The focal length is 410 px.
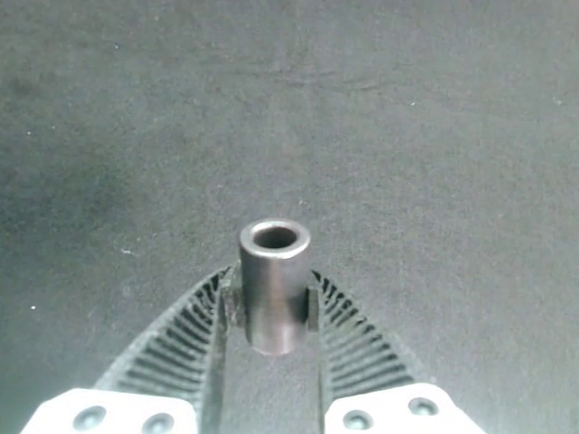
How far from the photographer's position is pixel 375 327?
0.102m

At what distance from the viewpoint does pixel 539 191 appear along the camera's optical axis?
0.299m

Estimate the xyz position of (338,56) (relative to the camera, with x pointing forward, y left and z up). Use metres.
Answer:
(0.264, -0.031, 0.103)

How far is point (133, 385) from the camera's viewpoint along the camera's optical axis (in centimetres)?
8.4

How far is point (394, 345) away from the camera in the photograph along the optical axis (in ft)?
0.314

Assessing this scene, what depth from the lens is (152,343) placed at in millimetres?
94

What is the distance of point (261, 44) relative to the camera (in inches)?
9.77

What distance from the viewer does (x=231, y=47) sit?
0.242m

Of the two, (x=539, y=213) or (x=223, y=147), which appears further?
(x=539, y=213)

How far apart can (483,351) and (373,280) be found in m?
0.089

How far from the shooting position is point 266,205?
0.762ft

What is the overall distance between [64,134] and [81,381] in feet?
0.385

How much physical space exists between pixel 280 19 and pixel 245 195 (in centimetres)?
11.4

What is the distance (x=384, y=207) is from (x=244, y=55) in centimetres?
12.4

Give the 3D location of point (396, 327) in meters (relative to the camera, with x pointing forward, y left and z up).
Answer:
(0.245, -0.064, -0.066)

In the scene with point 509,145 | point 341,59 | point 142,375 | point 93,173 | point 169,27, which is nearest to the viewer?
point 142,375

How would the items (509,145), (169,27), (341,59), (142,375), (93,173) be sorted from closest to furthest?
(142,375) < (93,173) < (169,27) < (341,59) < (509,145)

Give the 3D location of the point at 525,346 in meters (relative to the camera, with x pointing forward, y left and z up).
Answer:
(0.272, -0.157, -0.086)

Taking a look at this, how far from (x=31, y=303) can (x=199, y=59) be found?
5.91 inches

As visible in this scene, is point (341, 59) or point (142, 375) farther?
point (341, 59)

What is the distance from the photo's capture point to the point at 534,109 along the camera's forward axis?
0.312 m

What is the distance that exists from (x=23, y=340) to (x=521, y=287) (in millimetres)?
292

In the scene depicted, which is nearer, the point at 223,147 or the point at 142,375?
the point at 142,375
